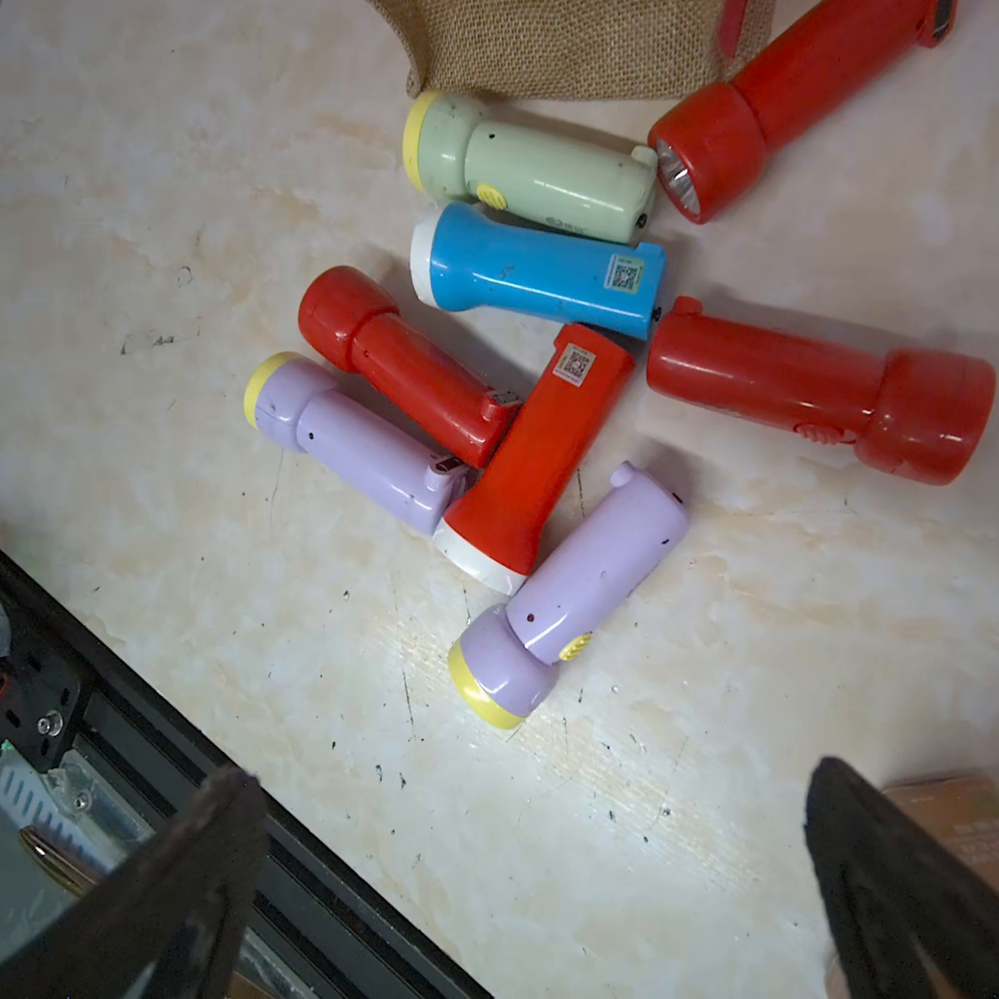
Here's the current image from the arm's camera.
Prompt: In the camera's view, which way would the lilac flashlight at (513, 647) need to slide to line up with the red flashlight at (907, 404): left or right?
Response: right

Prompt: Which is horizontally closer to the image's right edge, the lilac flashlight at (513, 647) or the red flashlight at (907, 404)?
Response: the red flashlight

